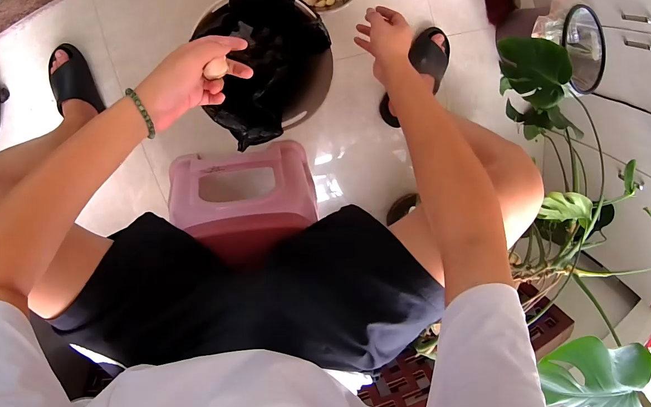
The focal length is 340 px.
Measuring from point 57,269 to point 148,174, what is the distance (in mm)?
479

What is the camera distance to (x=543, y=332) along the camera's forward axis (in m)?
0.746

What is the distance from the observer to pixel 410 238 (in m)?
0.450

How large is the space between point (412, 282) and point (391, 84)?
10.11 inches

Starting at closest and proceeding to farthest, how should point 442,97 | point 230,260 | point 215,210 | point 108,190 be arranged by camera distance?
1. point 230,260
2. point 215,210
3. point 108,190
4. point 442,97

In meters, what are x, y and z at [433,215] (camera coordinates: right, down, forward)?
(0.124, 0.015, 0.379)

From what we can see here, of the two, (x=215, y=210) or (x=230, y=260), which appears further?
(x=215, y=210)

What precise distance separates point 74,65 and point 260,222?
54.6 cm

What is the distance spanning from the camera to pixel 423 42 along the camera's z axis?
74.6 centimetres

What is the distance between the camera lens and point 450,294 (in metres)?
0.331

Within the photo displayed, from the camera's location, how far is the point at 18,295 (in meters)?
0.224

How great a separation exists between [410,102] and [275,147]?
17.71 inches

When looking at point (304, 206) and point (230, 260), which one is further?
point (304, 206)

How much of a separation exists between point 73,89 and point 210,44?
513mm

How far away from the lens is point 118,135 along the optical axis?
273 millimetres

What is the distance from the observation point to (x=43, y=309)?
0.981 ft

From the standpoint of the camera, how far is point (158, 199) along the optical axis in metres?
0.800

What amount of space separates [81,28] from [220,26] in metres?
0.439

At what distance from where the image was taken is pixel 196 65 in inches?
11.69

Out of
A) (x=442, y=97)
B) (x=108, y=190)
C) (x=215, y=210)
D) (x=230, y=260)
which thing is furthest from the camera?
(x=442, y=97)

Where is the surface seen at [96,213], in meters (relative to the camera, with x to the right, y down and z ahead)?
(-0.584, 0.039, 0.740)

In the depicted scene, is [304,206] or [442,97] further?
[442,97]

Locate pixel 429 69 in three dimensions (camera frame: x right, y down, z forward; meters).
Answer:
(0.258, -0.309, 0.746)
